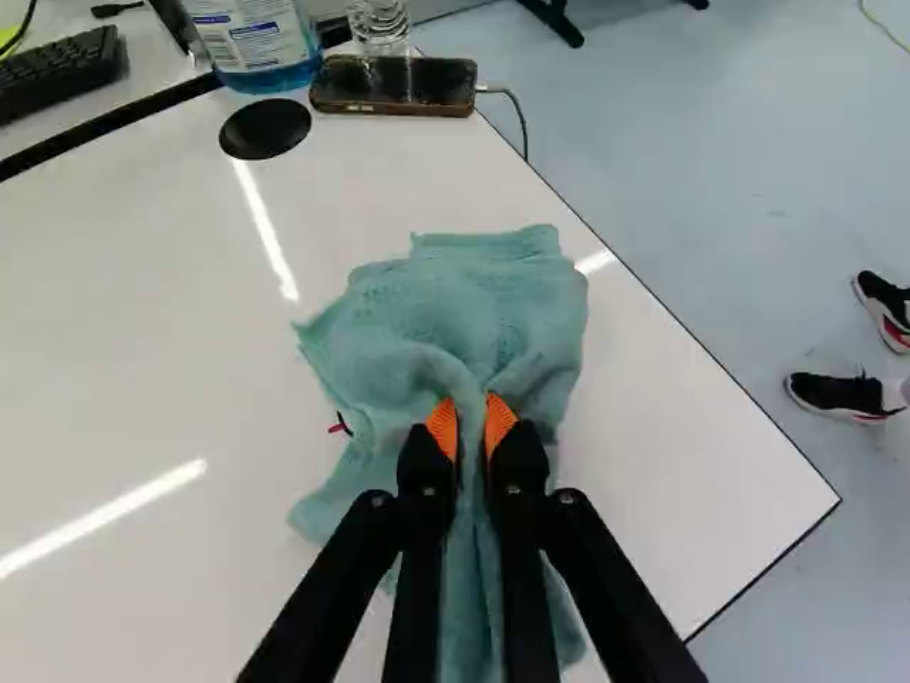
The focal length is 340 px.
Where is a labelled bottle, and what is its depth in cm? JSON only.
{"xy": [263, 49], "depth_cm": 31.2}
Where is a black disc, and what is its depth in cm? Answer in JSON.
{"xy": [263, 128], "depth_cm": 32.6}
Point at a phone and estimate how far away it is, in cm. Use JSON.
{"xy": [356, 84], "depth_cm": 33.5}
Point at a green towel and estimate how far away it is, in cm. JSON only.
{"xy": [475, 313], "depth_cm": 17.1}
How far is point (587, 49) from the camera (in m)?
1.720
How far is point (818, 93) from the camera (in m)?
1.599
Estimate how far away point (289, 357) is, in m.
0.236
